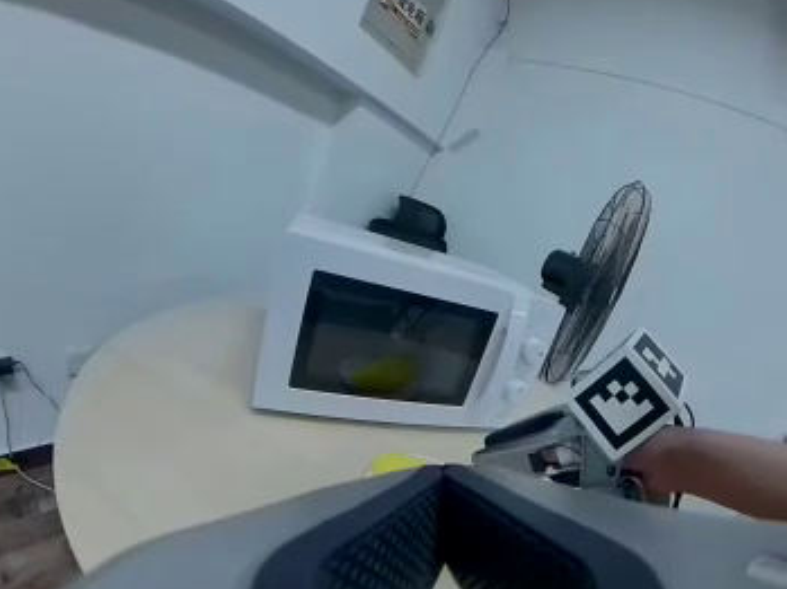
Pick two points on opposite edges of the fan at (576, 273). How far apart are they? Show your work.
Physical size ~ 30.4 cm
Opposite edges: (546, 258), (619, 295)
Apparent size = sqrt((619 - 546)**2 + (295 - 258)**2) = 82 px
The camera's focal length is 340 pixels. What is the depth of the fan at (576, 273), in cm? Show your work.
Distance = focal length * physical size / apparent size = 340 * 30.4 / 82 = 126.0 cm
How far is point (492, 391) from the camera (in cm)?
54.0
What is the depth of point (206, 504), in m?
0.270
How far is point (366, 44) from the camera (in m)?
1.100
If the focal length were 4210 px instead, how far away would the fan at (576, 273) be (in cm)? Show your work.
Distance = focal length * physical size / apparent size = 4210 * 30.4 / 82 = 1560.8 cm
